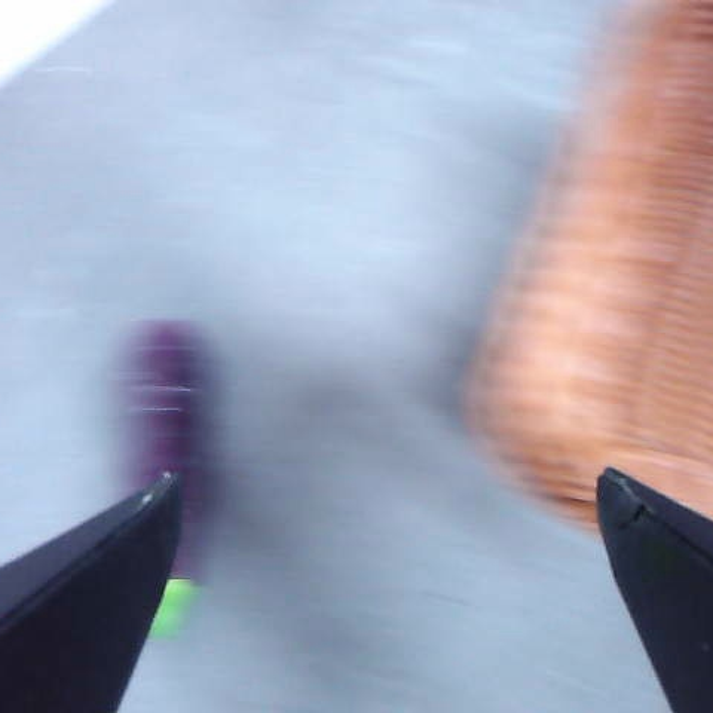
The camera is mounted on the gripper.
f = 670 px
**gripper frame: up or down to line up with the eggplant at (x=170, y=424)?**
down

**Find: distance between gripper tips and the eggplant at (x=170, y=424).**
9.9 inches

